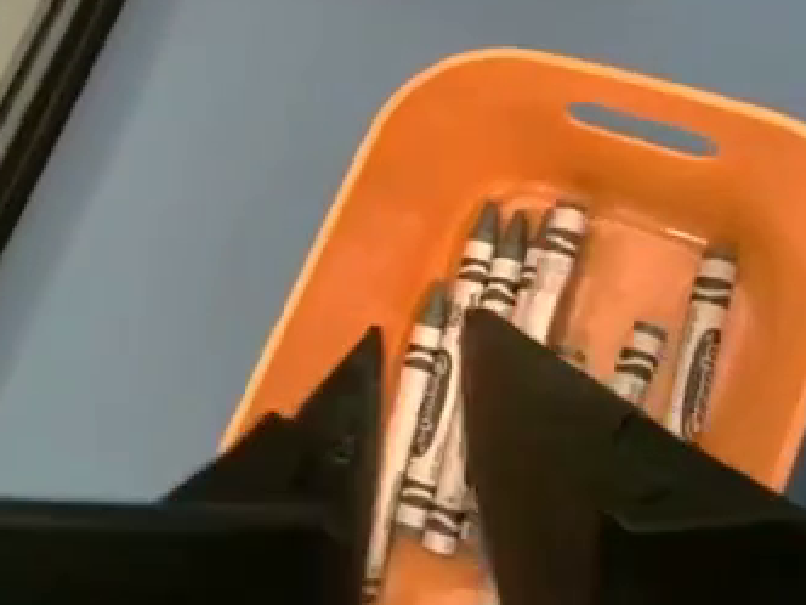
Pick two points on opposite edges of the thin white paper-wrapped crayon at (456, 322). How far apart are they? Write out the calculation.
Real span ≈ 8.6 cm
Endpoints: (409, 525), (484, 206)
Apparent span = √((484 − 409)² + (525 − 206)²) = 328 px
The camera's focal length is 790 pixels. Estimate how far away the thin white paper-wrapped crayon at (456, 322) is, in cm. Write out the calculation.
Depth = focal length × real span / apparent span = 790 × 8.6 / 328 = 20.7 cm
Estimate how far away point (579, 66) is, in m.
0.17
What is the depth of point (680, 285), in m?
0.20
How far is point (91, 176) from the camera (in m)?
0.28
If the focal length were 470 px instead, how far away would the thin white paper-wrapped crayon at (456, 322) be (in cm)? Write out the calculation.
Depth = focal length × real span / apparent span = 470 × 8.6 / 328 = 12.3 cm
